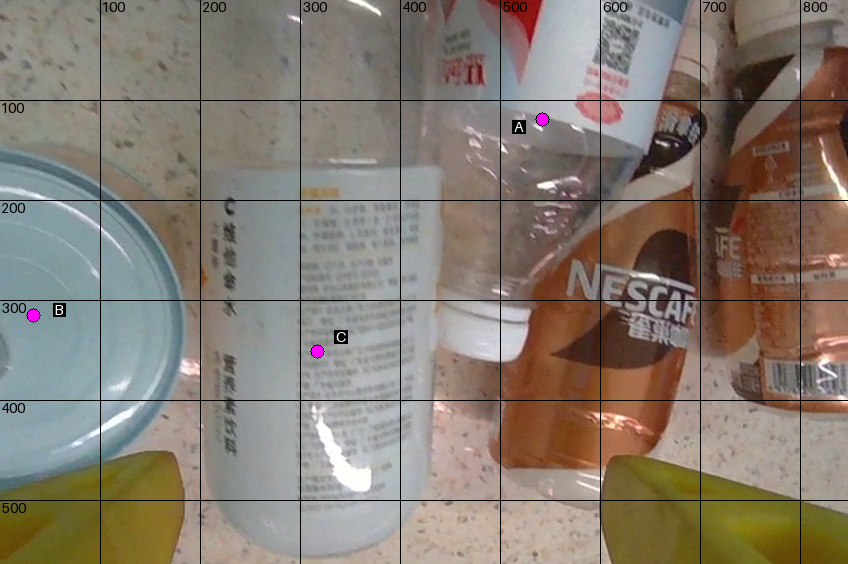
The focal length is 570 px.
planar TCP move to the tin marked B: 3 inches to the left; 1 inch up.
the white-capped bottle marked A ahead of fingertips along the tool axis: 3 inches.
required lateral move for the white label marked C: Left.
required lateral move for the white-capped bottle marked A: Right.
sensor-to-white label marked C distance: 5 inches.
